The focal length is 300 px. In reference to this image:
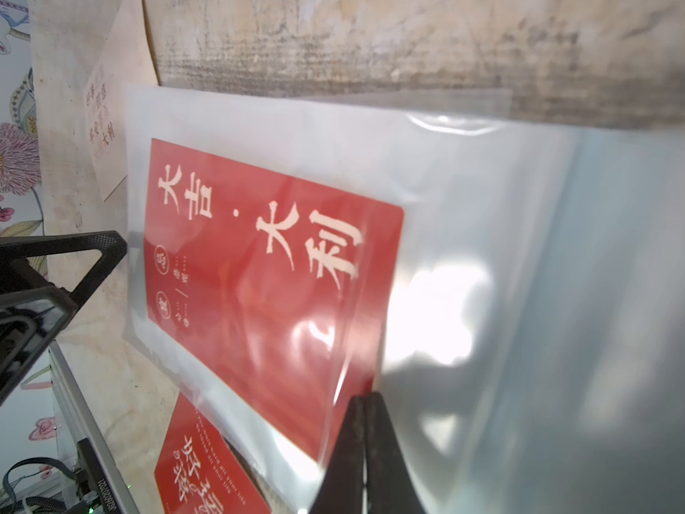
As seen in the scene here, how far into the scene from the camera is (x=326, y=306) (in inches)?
3.78

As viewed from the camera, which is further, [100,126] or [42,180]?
[42,180]

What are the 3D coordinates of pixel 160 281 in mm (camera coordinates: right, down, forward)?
(-99, 12, 175)

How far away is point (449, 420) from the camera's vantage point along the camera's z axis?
8.0 centimetres

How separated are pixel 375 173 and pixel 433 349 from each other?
0.154ft

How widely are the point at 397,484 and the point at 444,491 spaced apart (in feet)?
0.11

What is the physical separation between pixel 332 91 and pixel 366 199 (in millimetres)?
41

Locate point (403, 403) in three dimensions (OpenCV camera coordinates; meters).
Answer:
(0.018, 0.038, 0.087)

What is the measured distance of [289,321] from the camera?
0.352 ft

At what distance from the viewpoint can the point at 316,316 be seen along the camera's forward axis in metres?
0.10

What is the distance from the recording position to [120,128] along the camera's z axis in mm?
227

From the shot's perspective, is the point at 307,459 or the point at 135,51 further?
the point at 135,51

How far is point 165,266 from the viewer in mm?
169

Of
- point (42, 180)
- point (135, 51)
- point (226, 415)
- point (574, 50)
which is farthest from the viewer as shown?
point (42, 180)

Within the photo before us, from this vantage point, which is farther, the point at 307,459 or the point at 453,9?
the point at 307,459

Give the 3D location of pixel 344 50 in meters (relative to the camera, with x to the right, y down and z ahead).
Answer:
(0.001, -0.062, 0.096)

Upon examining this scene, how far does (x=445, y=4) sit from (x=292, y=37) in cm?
5.9

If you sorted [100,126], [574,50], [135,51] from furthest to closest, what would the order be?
[100,126], [135,51], [574,50]

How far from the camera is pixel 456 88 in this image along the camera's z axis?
0.245 ft

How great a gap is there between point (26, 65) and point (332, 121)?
1.888 feet

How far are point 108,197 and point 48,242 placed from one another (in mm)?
86

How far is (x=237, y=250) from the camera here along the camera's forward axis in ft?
0.40

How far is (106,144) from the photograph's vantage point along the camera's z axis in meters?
0.25
